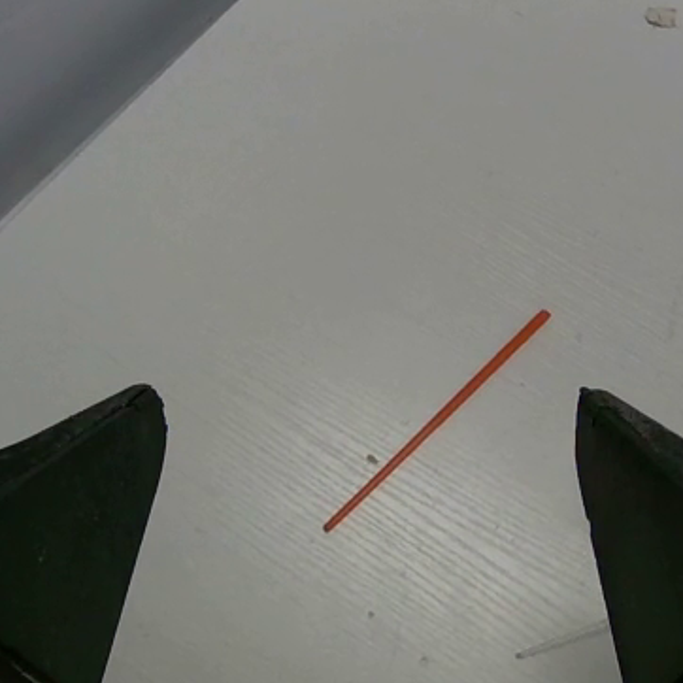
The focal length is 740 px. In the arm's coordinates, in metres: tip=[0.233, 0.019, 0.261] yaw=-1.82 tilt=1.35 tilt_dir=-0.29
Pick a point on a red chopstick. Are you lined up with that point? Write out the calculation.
Red chopstick: at (534, 323)
Going straight down, the gripper lands at: (278, 574)
Error right in the image: about 0.145 m
Error up in the image: about 0.152 m
Image right, in the arm's axes = (cos(yaw), sin(yaw)) = (cos(-1.82), sin(-1.82)) = (-0.247, -0.969)
Image up, in the arm's axes = (-sin(yaw), cos(yaw)) = (0.969, -0.247)
Move = error right * image right + error up * image up = 0.145 * (-0.247, -0.969) + 0.152 * (0.969, -0.247) = (0.111, -0.178) m
New position = tip + move = (0.233, 0.019) + (0.111, -0.178) = (0.344, -0.159) m
Distance to move = sqrt(0.111^2 + (-0.178)^2) = 0.210 m
Lined up (within 0.02 m)? 0.210 >= 0.02, so no
